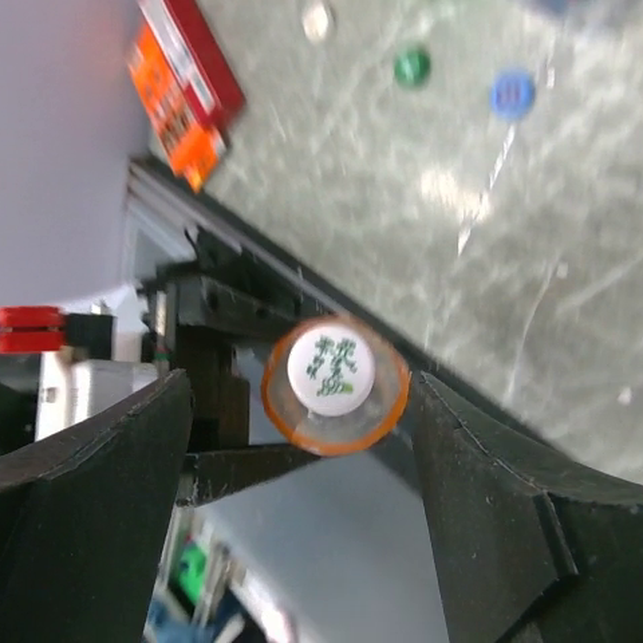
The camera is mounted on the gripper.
Input: If you stood beside the camera facing the same way as the lens, which side is the blue cap at [513, 90] on, left or right?
Output: right
Input: For someone standing behind the camera and facing the same way, is the white cap at [331, 362] to their right or left of the blue cap at [513, 90]?
Output: left
